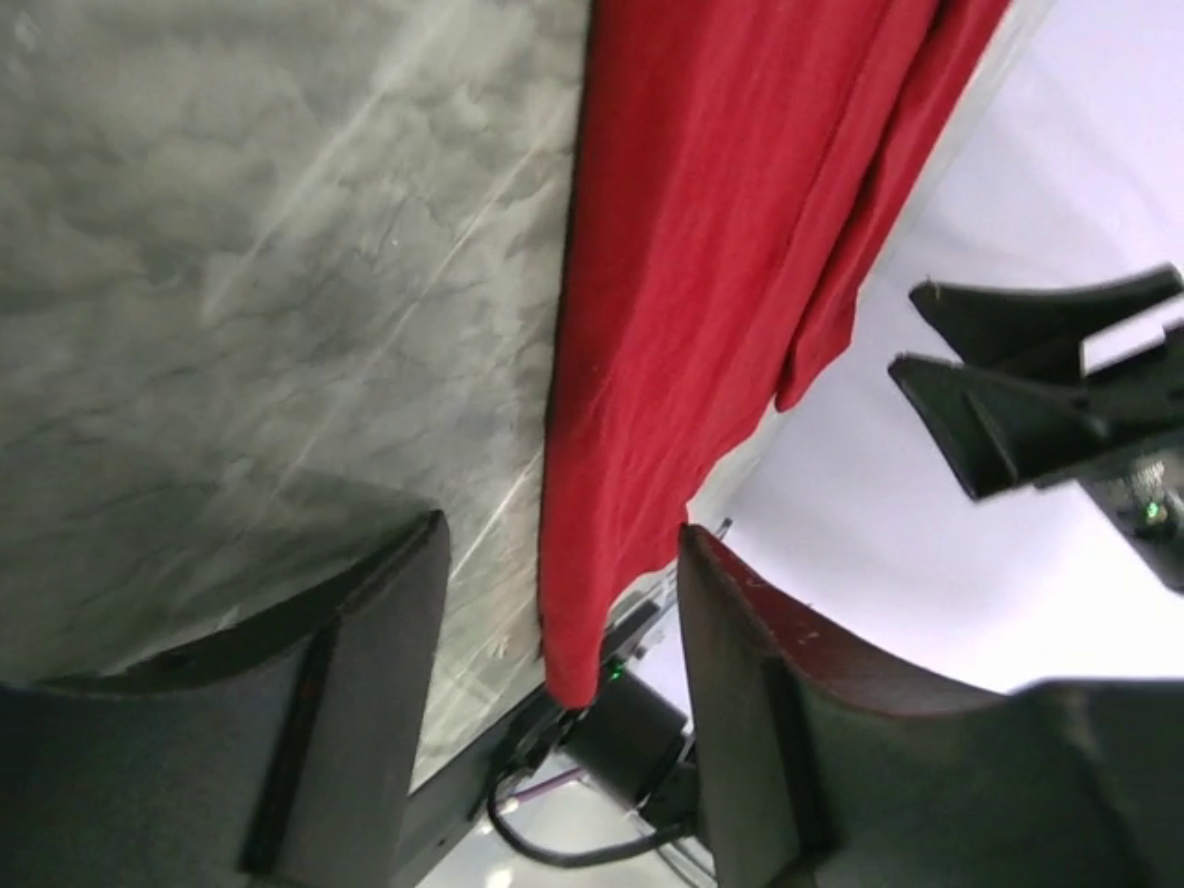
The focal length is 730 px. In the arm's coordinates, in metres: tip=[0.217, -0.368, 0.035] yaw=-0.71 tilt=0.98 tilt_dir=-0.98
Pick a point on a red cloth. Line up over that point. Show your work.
Red cloth: at (759, 134)
Spot straight below the gripper: (477, 476)
Gap right in the image: about 0.093 m
Gap up in the image: about 0.030 m
Image right, in the arm's axes = (cos(yaw), sin(yaw)) = (cos(-0.71), sin(-0.71)) = (0.758, -0.652)
Image up, in the arm's axes = (-sin(yaw), cos(yaw)) = (0.652, 0.758)
Move = gap right * image right + gap up * image up = 0.093 * (0.758, -0.652) + 0.030 * (0.652, 0.758) = (0.090, -0.038) m
New position = tip + move = (0.217, -0.368) + (0.090, -0.038) = (0.307, -0.406) m
Distance to move = sqrt(0.090^2 + (-0.038)^2) = 0.098 m
Lined up before the move (within 0.02 m)? 0.098 >= 0.02, so no
